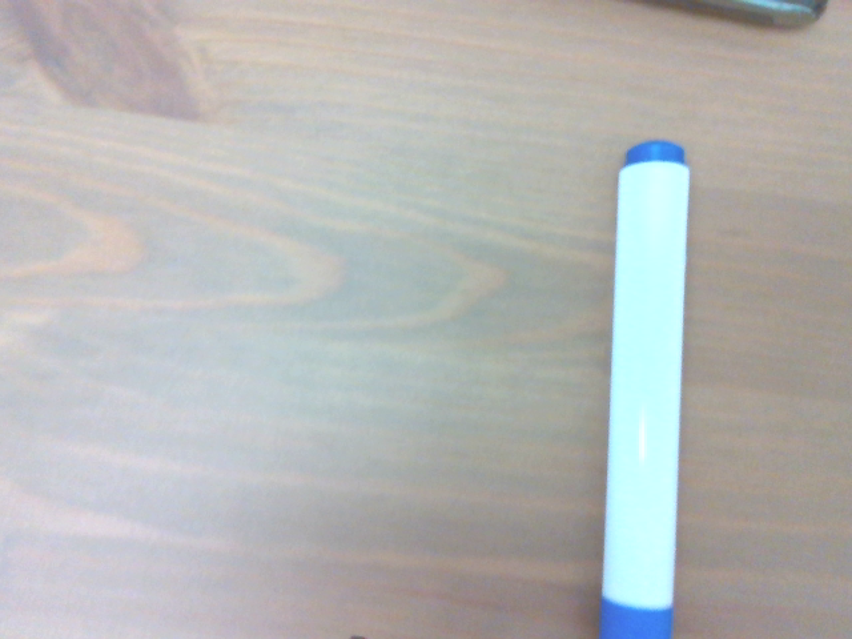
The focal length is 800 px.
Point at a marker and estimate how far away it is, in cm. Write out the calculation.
Location: (637, 599)
Opposite edges: (611, 389), (679, 391)
Size in the image = sqrt((679 - 611)**2 + (391 - 389)**2) = 68 px
Actual size ~ 1.4 cm
Distance = focal length * actual size / size in the image = 800 * 1.4 / 68 = 16.5 cm
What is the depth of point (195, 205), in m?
0.185
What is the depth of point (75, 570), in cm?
17.6
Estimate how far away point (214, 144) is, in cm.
18.7
